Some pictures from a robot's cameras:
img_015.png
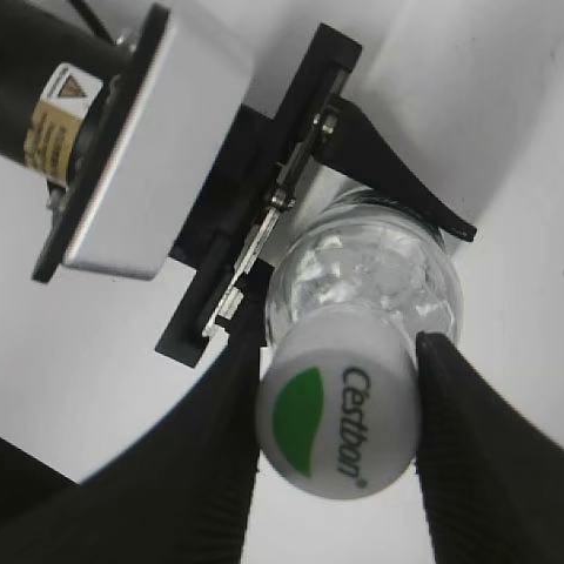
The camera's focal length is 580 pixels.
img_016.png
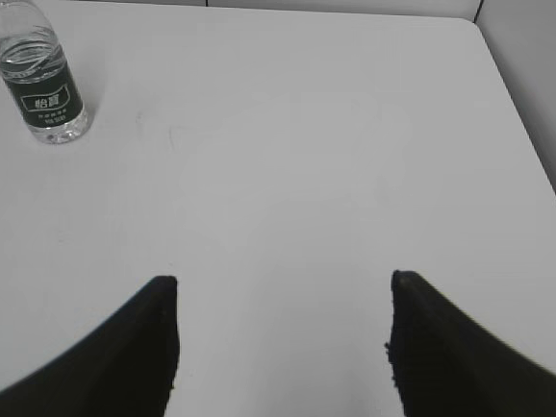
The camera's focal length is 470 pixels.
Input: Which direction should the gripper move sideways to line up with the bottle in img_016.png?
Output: left
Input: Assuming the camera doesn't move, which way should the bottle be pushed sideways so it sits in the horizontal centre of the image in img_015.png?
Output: left
